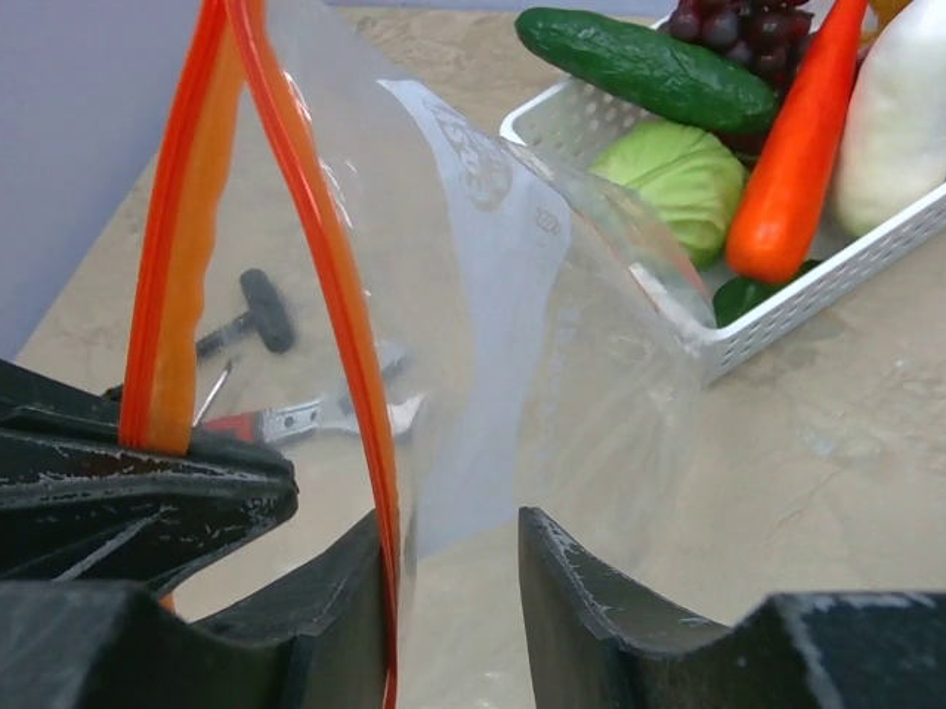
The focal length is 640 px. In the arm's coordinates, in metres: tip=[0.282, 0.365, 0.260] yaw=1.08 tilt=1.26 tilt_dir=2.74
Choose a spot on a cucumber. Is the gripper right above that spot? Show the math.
Cucumber: at (651, 70)
Going straight down, the gripper lands at: (571, 639)
Error right in the image ≈ 0.087 m
Error up in the image ≈ 0.290 m
Image right, in the arm's axes = (cos(yaw), sin(yaw)) = (cos(1.08), sin(1.08)) = (0.471, 0.882)
Image up, in the arm's axes = (-sin(yaw), cos(yaw)) = (-0.882, 0.471)
Move = error right × image right + error up × image up = 0.087 × (0.471, 0.882) + 0.290 × (-0.882, 0.471) = (-0.215, 0.213) m
Goal = tip + move = (0.282, 0.365) + (-0.215, 0.213) = (0.067, 0.578) m
Distance to move = √((-0.215)² + 0.213²) = 0.303 m
Lined up (within 0.02 m)? 0.303 ≥ 0.02, so no
